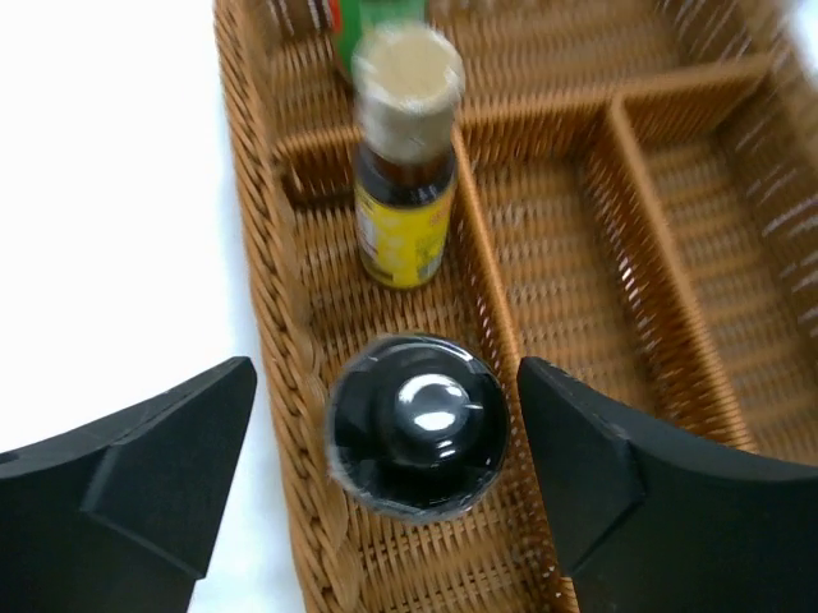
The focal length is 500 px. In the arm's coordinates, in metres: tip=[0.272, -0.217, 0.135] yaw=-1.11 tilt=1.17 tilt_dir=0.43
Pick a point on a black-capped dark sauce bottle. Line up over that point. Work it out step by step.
Black-capped dark sauce bottle: at (418, 425)
Spot straight below the gripper: (383, 370)
Error right in the picture ~ 0.010 m
Error up in the picture ~ -0.016 m
Picture right, in the arm's axes = (cos(yaw), sin(yaw)) = (cos(-1.11), sin(-1.11)) = (0.445, -0.896)
Picture up, in the arm's axes = (-sin(yaw), cos(yaw)) = (0.896, 0.445)
Move = error right * picture right + error up * picture up = 0.010 * (0.445, -0.896) + (-0.016) * (0.896, 0.445) = (-0.010, -0.016) m
New position = tip + move = (0.272, -0.217) + (-0.010, -0.016) = (0.262, -0.233) m
Distance to move = sqrt((-0.010)**2 + (-0.016)**2) = 0.019 m
Lined up already (within 0.02 m)? 0.019 < 0.02, so yes
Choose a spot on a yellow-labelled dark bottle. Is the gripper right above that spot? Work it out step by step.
Yellow-labelled dark bottle: at (407, 166)
Spot straight below the gripper: (383, 370)
Error right in the picture ~ 0.007 m
Error up in the picture ~ 0.066 m
Picture right, in the arm's axes = (cos(yaw), sin(yaw)) = (cos(-1.11), sin(-1.11)) = (0.445, -0.896)
Picture up, in the arm's axes = (-sin(yaw), cos(yaw)) = (0.896, 0.445)
Move = error right * picture right + error up * picture up = 0.007 * (0.445, -0.896) + 0.066 * (0.896, 0.445) = (0.062, 0.023) m
New position = tip + move = (0.272, -0.217) + (0.062, 0.023) = (0.334, -0.194) m
Distance to move = sqrt(0.062**2 + 0.023**2) = 0.066 m
Lined up (within 0.02 m)? 0.066 >= 0.02, so no
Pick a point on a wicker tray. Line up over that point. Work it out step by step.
Wicker tray: at (275, 319)
Spot straight below the gripper: (383, 370)
Error right in the picture ~ -0.047 m
Error up in the picture ~ 0.034 m
Picture right, in the arm's axes = (cos(yaw), sin(yaw)) = (cos(-1.11), sin(-1.11)) = (0.445, -0.896)
Picture up, in the arm's axes = (-sin(yaw), cos(yaw)) = (0.896, 0.445)
Move = error right * picture right + error up * picture up = -0.047 * (0.445, -0.896) + 0.034 * (0.896, 0.445) = (0.010, 0.057) m
New position = tip + move = (0.272, -0.217) + (0.010, 0.057) = (0.282, -0.160) m
Distance to move = sqrt(0.010**2 + 0.057**2) = 0.058 m
Lined up already (within 0.02 m)? 0.058 >= 0.02, so no
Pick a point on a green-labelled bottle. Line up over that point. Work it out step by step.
Green-labelled bottle: at (371, 19)
Spot straight below the gripper: (383, 370)
Error right in the picture ~ -0.005 m
Error up in the picture ~ 0.176 m
Picture right, in the arm's axes = (cos(yaw), sin(yaw)) = (cos(-1.11), sin(-1.11)) = (0.445, -0.896)
Picture up, in the arm's axes = (-sin(yaw), cos(yaw)) = (0.896, 0.445)
Move = error right * picture right + error up * picture up = -0.005 * (0.445, -0.896) + 0.176 * (0.896, 0.445) = (0.155, 0.083) m
New position = tip + move = (0.272, -0.217) + (0.155, 0.083) = (0.427, -0.134) m
Distance to move = sqrt(0.155**2 + 0.083**2) = 0.176 m
Lined up already (within 0.02 m)? 0.176 >= 0.02, so no
